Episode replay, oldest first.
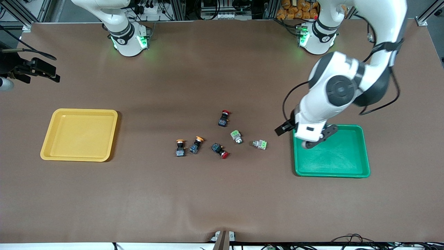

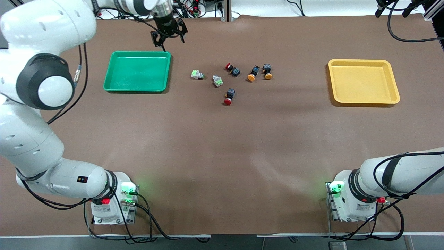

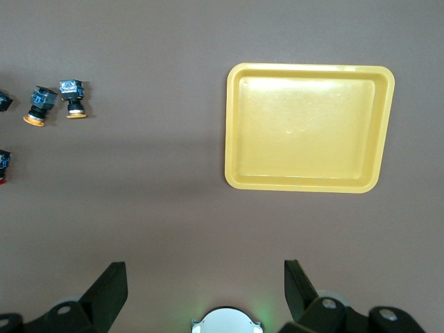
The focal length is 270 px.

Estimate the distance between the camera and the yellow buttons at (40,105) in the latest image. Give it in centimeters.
56.1

